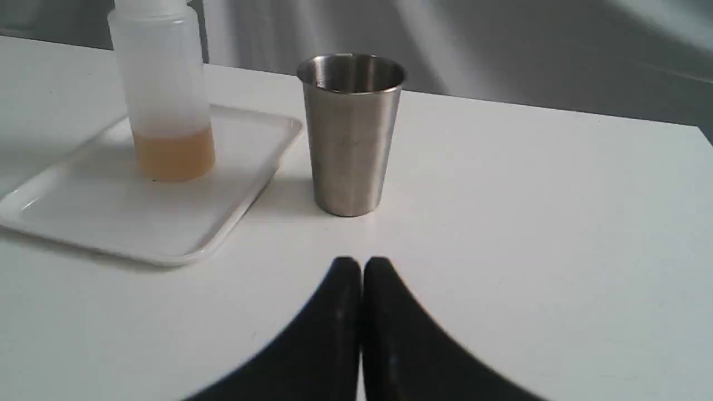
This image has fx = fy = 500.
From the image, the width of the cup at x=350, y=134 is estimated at 7.4cm.
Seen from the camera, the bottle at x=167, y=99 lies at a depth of 43.5cm.
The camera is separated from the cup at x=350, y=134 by 41.1cm.
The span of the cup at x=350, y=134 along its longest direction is 14.9cm.
